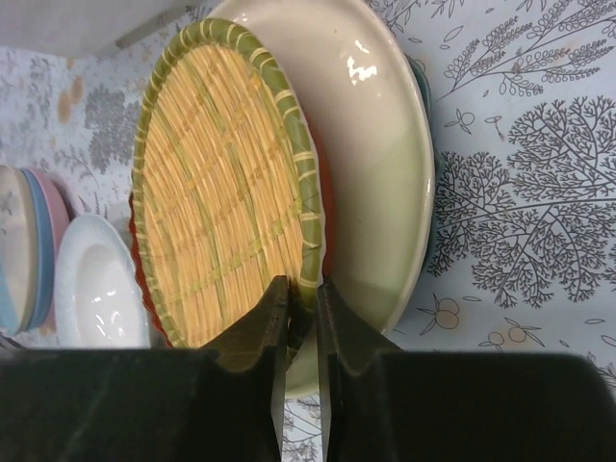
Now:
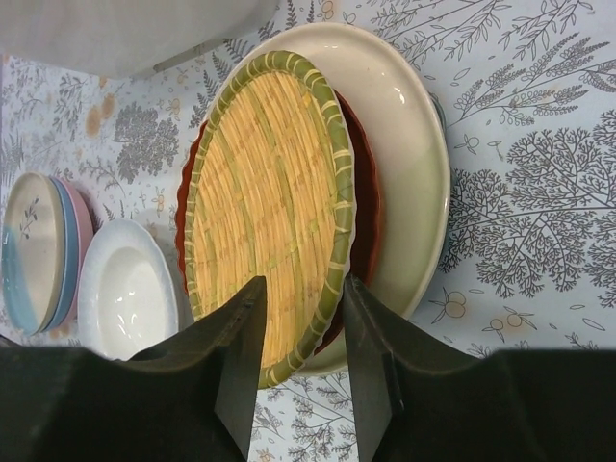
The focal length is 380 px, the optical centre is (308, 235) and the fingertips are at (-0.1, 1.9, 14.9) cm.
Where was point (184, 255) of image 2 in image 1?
[138, 249]
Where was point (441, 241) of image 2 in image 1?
[424, 242]
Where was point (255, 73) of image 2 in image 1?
[191, 44]
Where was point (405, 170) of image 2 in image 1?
[380, 157]
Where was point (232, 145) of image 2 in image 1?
[175, 127]
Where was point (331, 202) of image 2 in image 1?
[295, 207]
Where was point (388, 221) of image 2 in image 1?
[361, 219]
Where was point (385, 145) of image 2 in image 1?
[356, 127]
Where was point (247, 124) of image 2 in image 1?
[190, 104]
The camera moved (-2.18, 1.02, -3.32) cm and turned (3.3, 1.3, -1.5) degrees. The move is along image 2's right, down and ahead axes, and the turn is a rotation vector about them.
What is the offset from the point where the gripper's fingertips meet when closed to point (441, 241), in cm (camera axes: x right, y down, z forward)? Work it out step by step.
Match in image 1: (424, 242)
Lens distortion: small
Corrected for the turn = (424, 242) rotated by (-3.3, -1.3, 1.5) degrees = (414, 267)
Disparity in x = 414 − 441 = -27 px
Pixels from centre = 414 − 308 = 106 px
Depth = (focal length × move right − pixels from centre × move ahead) / disparity = (380 × (-2.18) − 106 × (-3.32)) / (-27) = (-828.4 − (-351.92)) / (-27) = -476.48 / (-27) = 17.6 cm
Right of the camera = (x − centre x) × depth / focal length = (441 − 308) × 17.6 / 380 = 6.2 cm
Down from the camera = (y − centre y) × depth / focal length = (241 − 235) × 17.6 / 380 = 0.3 cm
Offset = (right, down, depth) − fingertips = (6.2, 0.3, 17.6) − (-0.1, 1.9, 14.9) = (6.3, -1.6, 2.7) cm
Between the fingers? no
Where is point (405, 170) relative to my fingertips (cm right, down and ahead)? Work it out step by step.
Match in image 1: (380, 157)
Lens distortion: small
Corrected for the turn = (380, 157) rotated by (-3.3, -1.3, 1.5) degrees = (372, 182)
Disparity in x = 372 − 405 = -33 px
Pixels from centre = 372 − 308 = 64 px
Depth = (focal length × move right − pixels from centre × move ahead) / disparity = (380 × (-2.18) − 64 × (-3.32)) / (-33) = (-828.4 − (-212.48)) / (-33) = -615.92 / (-33) = 18.7 cm
Right of the camera = (x − centre x) × depth / focal length = (405 − 308) × 18.7 / 380 = 4.8 cm
Down from the camera = (y − centre y) × depth / focal length = (170 − 235) × 18.7 / 380 = -3.2 cm
Offset = (right, down, depth) − fingertips = (4.8, -3.2, 18.7) − (-0.1, 1.9, 14.9) = (4.9, -5.1, 3.8) cm
Between the fingers? no
